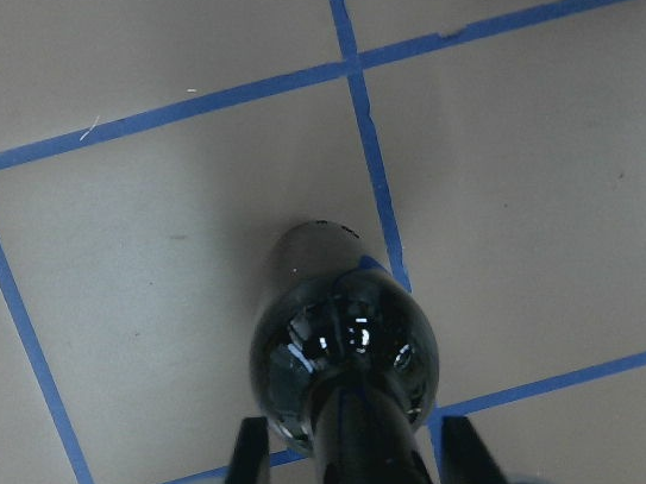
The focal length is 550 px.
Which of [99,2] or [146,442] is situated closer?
[99,2]

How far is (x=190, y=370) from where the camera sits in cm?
36.3

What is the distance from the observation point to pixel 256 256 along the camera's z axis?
1.153ft

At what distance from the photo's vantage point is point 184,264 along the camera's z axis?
34.9 centimetres

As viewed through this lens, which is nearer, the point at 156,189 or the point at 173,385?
the point at 156,189

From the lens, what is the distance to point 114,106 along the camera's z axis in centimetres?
32.7

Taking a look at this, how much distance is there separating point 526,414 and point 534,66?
234 mm

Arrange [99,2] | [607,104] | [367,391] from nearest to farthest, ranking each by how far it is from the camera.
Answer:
1. [367,391]
2. [99,2]
3. [607,104]

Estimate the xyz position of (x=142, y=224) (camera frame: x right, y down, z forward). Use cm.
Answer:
(-11.3, -1.1, 34.2)

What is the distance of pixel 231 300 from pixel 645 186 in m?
0.28

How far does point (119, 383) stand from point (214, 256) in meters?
0.11

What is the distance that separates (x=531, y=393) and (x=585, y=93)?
0.20 metres

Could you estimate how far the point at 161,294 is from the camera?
351 mm

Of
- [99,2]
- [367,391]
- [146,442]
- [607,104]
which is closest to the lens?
[367,391]

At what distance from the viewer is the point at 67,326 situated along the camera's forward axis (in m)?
0.35

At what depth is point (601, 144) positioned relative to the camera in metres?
0.35

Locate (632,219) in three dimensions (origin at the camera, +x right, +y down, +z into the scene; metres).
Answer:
(0.203, -0.015, 0.364)

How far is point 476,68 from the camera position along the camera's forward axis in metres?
0.34

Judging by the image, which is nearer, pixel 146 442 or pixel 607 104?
pixel 607 104

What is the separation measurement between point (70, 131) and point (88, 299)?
0.345 ft

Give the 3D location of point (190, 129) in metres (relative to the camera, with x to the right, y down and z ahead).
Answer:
(-0.080, -0.068, 0.332)

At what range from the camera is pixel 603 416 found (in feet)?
1.29

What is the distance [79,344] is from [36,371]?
34 mm
